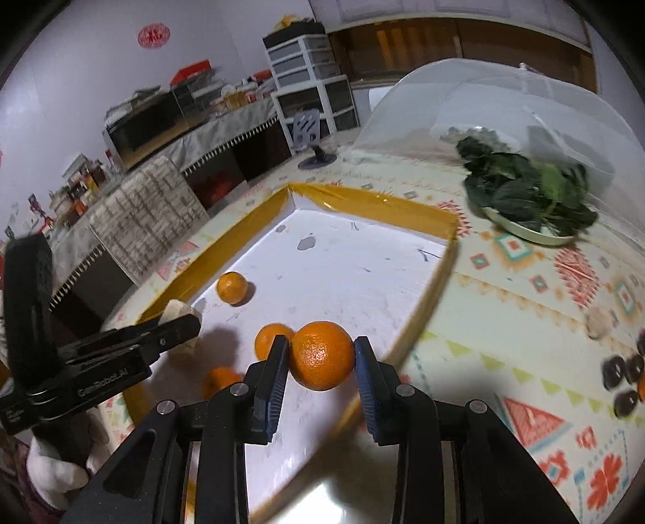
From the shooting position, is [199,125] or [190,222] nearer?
[190,222]

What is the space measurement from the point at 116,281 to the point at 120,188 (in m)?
0.82

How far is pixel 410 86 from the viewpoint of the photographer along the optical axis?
1.080 feet

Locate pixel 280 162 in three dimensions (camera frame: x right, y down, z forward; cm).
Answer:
(-26.0, -79.5, 155.2)

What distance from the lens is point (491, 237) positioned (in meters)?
0.23

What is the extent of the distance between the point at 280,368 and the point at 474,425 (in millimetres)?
75

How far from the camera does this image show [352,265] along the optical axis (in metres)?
0.25

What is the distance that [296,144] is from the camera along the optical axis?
0.43 meters

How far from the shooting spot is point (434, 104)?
338mm

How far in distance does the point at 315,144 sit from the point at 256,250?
0.26 metres

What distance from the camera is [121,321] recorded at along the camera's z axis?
298 mm

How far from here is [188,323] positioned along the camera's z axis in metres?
0.17

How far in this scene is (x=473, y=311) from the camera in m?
0.18

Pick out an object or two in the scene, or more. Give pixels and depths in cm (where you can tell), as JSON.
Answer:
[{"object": "tray", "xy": [238, 232], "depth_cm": 29.4}, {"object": "clear mesh food cover", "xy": [496, 121]}]

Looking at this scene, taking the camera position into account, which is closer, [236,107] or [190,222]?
[190,222]

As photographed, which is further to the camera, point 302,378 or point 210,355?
point 210,355

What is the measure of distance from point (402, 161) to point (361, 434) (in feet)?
1.36

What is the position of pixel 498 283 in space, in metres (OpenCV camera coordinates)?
(0.168, 0.004, 0.187)
